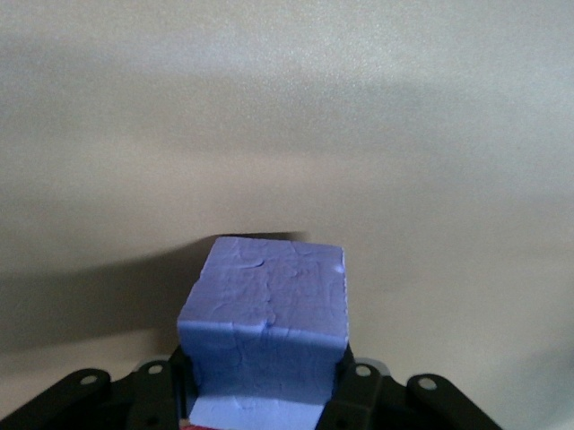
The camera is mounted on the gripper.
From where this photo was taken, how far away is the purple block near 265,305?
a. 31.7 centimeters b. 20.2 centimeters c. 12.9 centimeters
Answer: c
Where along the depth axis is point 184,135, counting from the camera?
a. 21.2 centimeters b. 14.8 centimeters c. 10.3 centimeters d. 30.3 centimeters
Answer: b
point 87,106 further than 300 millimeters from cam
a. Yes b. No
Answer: b
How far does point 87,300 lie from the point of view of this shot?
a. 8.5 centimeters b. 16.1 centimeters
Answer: b
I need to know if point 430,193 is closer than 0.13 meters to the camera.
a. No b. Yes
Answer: a
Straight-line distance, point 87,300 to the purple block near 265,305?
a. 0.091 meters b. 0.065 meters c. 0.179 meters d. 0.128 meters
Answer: a
